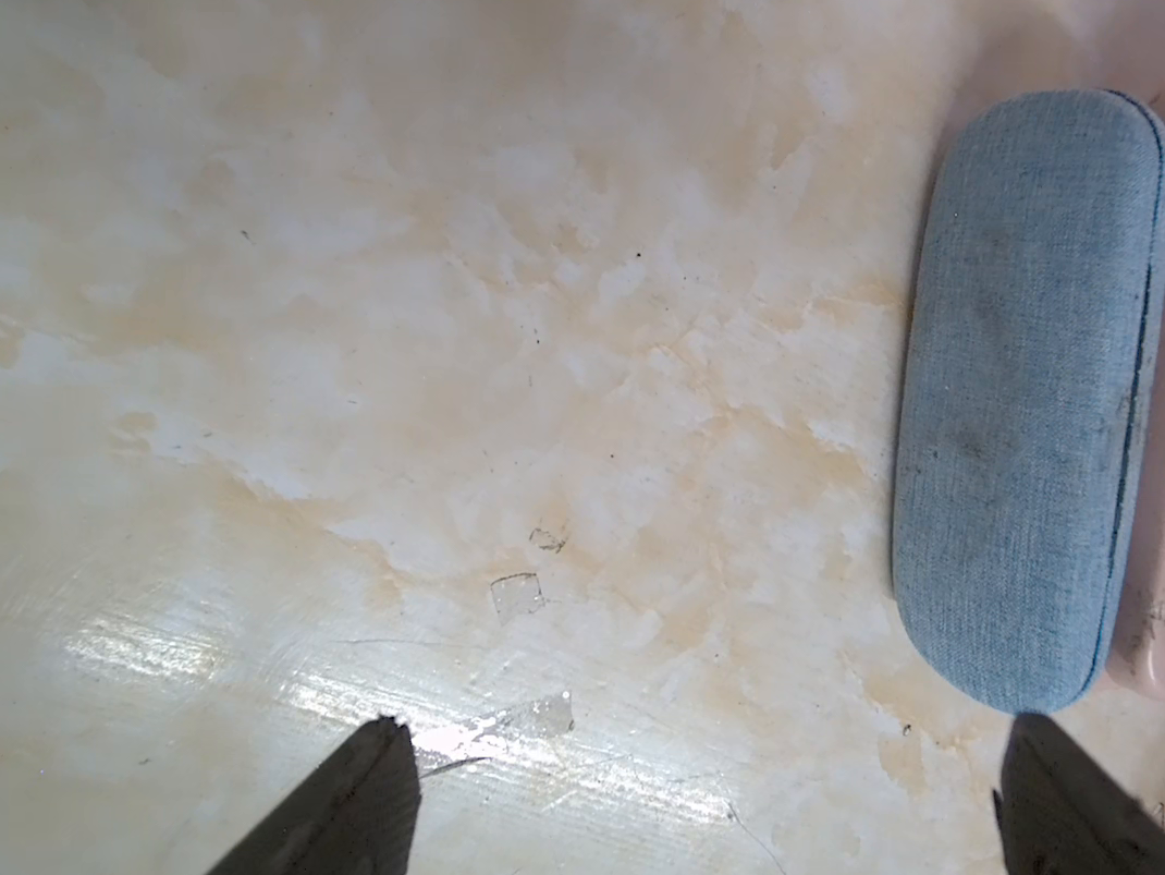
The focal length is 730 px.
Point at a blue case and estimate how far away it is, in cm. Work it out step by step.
Location: (1040, 289)
Endpoints: (985, 703), (1066, 91)
Apparent size = √((1066 - 985)² + (703 - 91)²) = 617 px
Real size ≈ 15.2 cm
Distance from the camera = focal length × real size / apparent size = 730 × 15.2 / 617 = 18.0 cm
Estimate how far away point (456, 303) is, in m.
0.174
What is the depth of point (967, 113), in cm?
22.2
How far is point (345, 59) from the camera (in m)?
0.160
